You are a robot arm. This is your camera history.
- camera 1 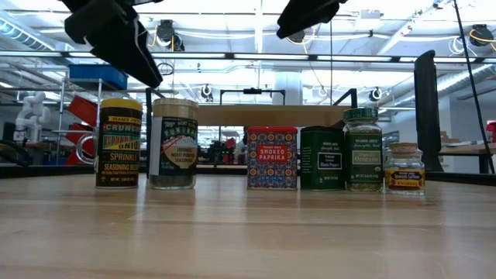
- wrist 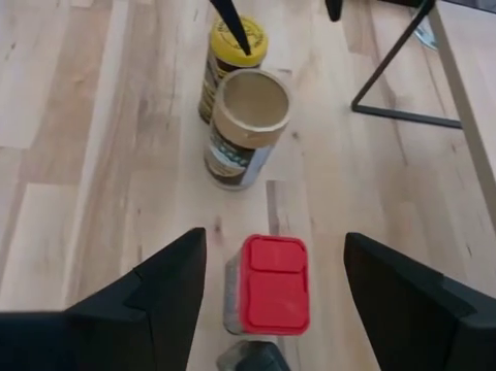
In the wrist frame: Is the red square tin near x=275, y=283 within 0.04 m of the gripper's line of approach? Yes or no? no
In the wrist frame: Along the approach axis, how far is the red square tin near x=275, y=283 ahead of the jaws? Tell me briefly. About 0.094 m, forward only.
